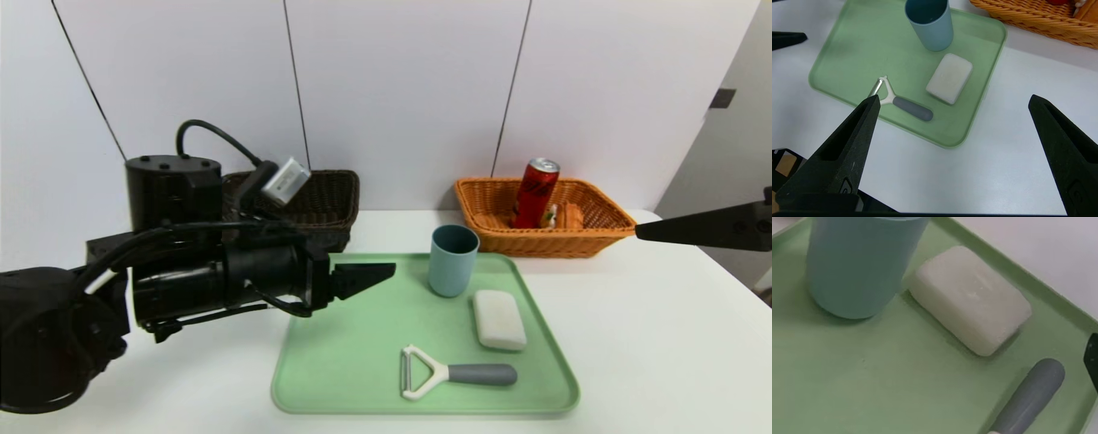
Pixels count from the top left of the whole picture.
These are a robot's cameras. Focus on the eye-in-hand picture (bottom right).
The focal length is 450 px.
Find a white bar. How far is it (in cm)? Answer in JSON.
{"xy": [971, 298], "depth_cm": 33.3}
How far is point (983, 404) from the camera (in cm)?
31.7
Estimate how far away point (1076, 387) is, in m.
0.35
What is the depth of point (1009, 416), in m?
0.30
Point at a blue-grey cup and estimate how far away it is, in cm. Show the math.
Position in the image: (870, 226)
Edge pixels: (811, 222), (921, 236)
Size in pixels = √((921 − 811)² + (236 − 222)²) = 111 px
True size ≈ 6.6 cm
Depth = focal length × true size ÷ size in pixels = 450 × 6.6 ÷ 111 = 26.8 cm
